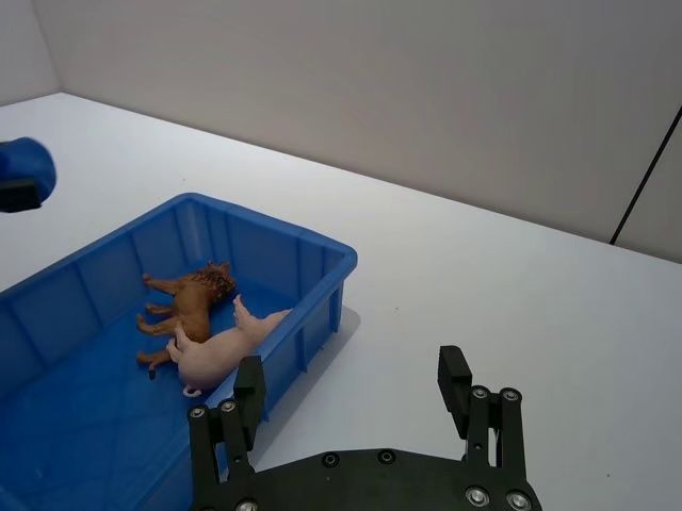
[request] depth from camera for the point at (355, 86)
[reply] About 527 millimetres from the camera.
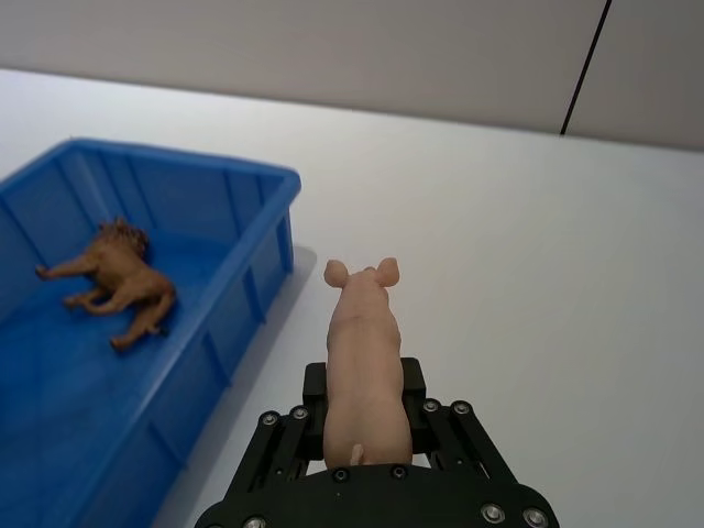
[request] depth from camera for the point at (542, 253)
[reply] About 324 millimetres from the camera.
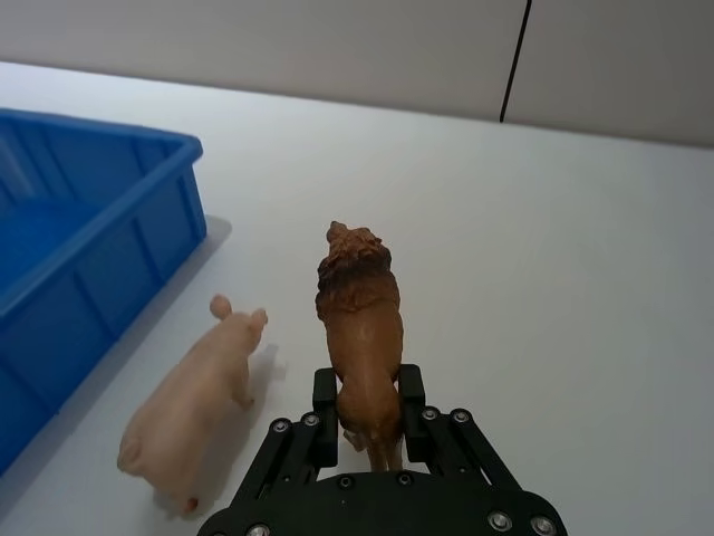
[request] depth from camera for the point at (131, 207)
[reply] About 230 millimetres from the camera.
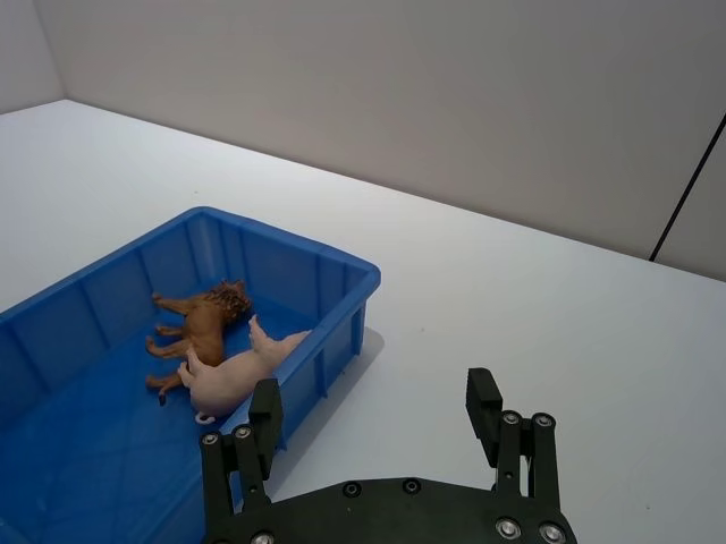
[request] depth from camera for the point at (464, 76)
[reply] About 472 millimetres from the camera.
